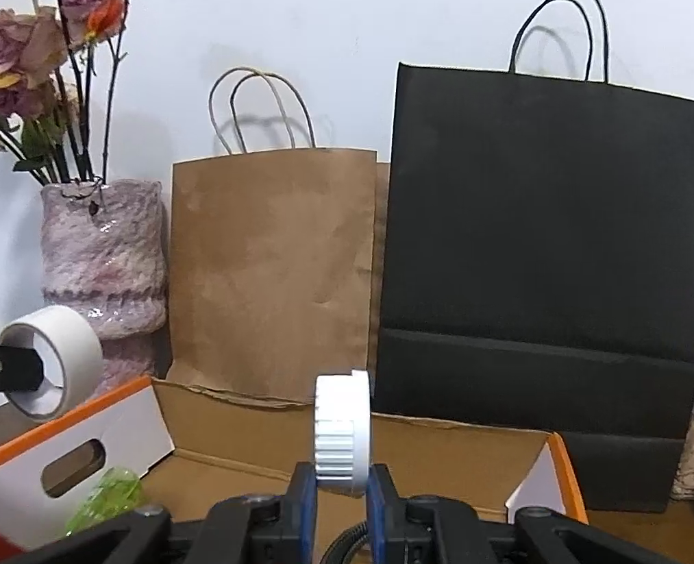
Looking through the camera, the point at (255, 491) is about 364 millimetres away.
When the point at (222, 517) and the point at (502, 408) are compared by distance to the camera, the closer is the point at (222, 517).
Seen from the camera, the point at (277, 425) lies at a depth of 382 millimetres.
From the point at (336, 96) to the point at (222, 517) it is 453 millimetres.
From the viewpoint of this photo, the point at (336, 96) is 476 millimetres away.
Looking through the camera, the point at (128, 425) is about 365 millimetres away.
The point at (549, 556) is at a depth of 67 millimetres.
